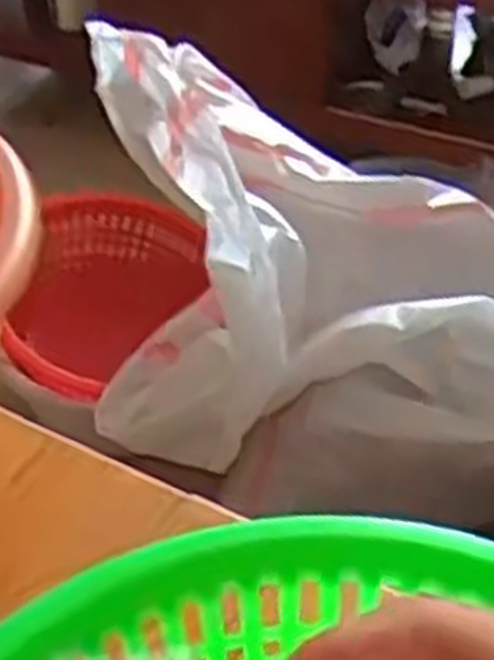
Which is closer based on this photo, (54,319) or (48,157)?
(54,319)

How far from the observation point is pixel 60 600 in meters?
0.425

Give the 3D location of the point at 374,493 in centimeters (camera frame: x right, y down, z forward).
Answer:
(13.7, 17.5, 118.0)

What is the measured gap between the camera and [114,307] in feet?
5.179

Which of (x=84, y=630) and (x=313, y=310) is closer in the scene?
(x=84, y=630)

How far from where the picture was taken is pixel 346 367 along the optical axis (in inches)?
47.86

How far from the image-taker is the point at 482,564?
44.3 centimetres

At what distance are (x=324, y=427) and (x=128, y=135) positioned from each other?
0.372m

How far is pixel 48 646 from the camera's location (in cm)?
42.1

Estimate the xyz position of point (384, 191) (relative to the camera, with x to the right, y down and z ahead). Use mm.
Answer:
(159, -158, 1297)

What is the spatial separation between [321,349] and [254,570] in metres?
0.764

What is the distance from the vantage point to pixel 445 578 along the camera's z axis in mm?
448

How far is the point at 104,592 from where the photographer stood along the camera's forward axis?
43.2 centimetres

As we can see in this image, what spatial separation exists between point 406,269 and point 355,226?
0.077 m

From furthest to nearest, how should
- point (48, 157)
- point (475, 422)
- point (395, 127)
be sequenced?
1. point (48, 157)
2. point (395, 127)
3. point (475, 422)

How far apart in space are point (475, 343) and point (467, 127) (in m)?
0.698

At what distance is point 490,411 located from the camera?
1155 mm

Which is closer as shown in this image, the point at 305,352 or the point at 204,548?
the point at 204,548

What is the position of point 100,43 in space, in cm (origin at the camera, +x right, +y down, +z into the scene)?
(-13.8, -27.1, 112.0)

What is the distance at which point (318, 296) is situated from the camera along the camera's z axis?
4.217 feet

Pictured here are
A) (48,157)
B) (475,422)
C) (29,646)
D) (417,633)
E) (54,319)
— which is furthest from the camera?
(48,157)

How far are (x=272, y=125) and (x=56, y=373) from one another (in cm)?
37.9

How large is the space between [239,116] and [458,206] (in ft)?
0.901
